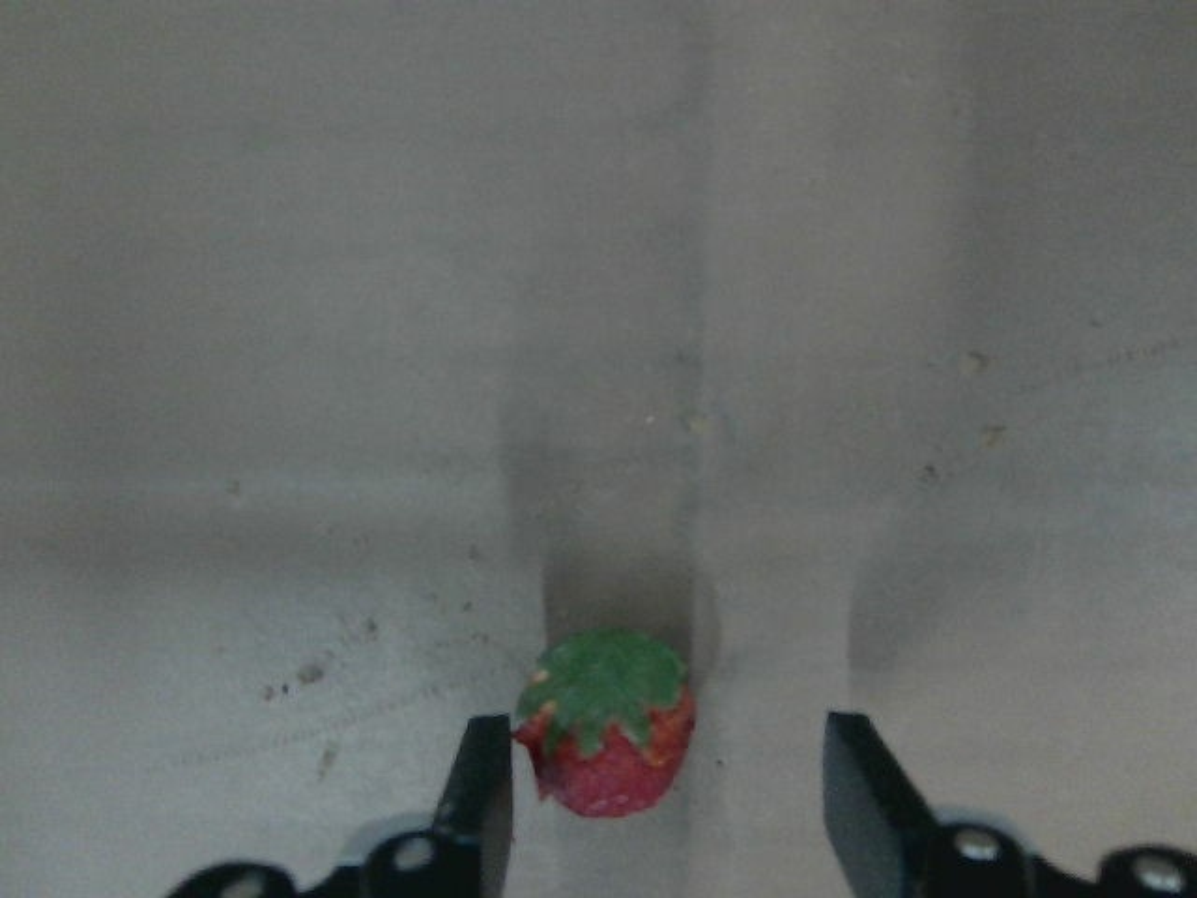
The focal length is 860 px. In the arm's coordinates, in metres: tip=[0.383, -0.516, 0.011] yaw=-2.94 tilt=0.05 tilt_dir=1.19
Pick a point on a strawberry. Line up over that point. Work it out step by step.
Strawberry: pixel (605, 711)
Going straight down, the gripper lands at: (668, 768)
Offset right in the picture ≈ -0.012 m
Offset up in the picture ≈ 0.018 m
Picture right, in the arm's axes = (cos(yaw), sin(yaw)) = (cos(-2.94), sin(-2.94)) = (-0.980, -0.200)
Picture up, in the arm's axes = (-sin(yaw), cos(yaw)) = (0.200, -0.980)
Move = offset right · picture right + offset up · picture up = -0.012 · (-0.980, -0.200) + 0.018 · (0.200, -0.980) = (0.015, -0.015) m
Target = tip + move = (0.383, -0.516) + (0.015, -0.015) = (0.398, -0.531) m
Distance to move = √(0.015² + (-0.015)²) = 0.021 m
Lined up before the move (within 0.02 m)? 0.021 ≥ 0.02, so no
